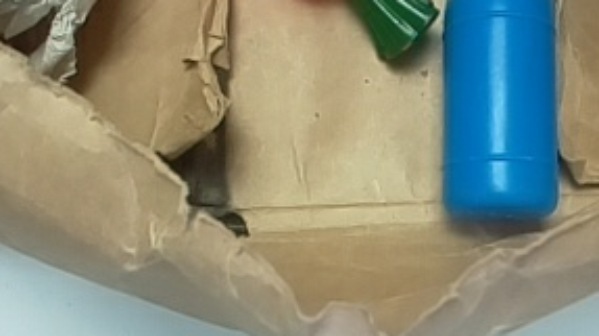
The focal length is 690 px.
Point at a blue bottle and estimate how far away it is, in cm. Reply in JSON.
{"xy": [499, 57], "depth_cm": 19.1}
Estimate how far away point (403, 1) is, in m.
0.204
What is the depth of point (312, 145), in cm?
21.1
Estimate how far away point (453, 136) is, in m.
0.195
